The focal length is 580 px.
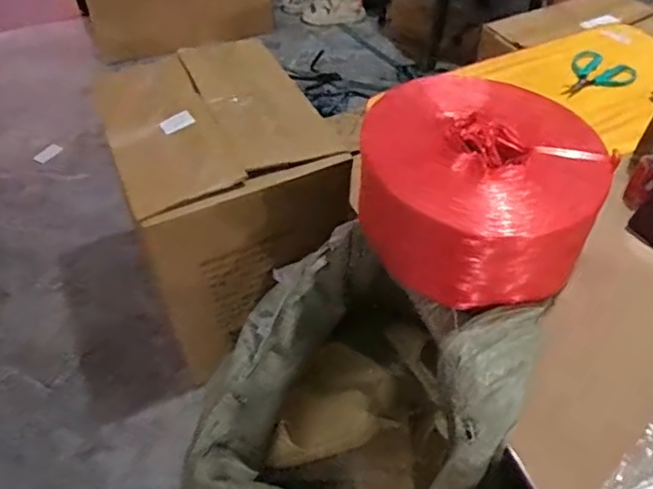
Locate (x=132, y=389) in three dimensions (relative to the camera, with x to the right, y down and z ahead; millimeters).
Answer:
(-442, 330, 1337)

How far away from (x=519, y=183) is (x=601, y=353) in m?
0.206

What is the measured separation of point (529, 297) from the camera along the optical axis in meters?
0.666

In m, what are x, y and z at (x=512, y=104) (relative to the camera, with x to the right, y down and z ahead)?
(0.221, -0.166, 0.688)

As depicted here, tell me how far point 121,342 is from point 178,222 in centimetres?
54.4

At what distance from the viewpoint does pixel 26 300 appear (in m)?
1.457

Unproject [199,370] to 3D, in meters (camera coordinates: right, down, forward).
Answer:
(-0.274, 0.273, 1.267)

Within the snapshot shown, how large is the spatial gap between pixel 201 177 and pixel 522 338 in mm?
758

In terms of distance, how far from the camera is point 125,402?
52.60 inches

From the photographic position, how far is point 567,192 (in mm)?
592

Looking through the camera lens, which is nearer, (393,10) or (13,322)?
(13,322)

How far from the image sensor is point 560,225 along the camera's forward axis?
58.9cm

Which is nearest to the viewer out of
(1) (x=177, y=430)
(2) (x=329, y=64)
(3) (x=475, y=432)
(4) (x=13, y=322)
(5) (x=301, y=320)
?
(3) (x=475, y=432)

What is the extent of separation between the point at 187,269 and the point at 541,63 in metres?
0.742

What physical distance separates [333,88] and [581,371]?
179.3 cm

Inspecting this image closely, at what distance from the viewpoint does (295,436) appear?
0.913 metres

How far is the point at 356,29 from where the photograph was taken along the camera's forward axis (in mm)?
2536

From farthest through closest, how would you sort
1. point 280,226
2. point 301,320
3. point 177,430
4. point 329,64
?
1. point 329,64
2. point 177,430
3. point 280,226
4. point 301,320

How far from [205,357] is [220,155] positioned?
43.2cm

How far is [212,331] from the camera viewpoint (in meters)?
1.219

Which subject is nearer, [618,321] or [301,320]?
[618,321]

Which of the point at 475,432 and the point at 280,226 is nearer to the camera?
the point at 475,432

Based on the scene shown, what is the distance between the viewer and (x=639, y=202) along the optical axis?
2.452 feet
